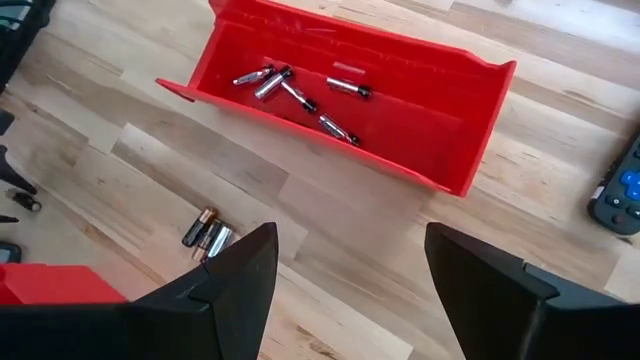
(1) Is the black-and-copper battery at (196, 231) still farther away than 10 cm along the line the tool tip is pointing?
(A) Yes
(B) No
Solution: (A) Yes
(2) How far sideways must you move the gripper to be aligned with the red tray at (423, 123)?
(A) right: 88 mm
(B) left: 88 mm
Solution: (A) right: 88 mm
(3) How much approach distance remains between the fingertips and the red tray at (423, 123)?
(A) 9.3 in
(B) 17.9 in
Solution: (A) 9.3 in
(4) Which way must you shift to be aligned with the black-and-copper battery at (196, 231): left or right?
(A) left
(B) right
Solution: (A) left
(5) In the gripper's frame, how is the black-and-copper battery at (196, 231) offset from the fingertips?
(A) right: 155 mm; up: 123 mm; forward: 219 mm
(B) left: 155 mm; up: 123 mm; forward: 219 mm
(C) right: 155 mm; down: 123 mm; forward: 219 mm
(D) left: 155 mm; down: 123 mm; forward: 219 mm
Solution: (D) left: 155 mm; down: 123 mm; forward: 219 mm
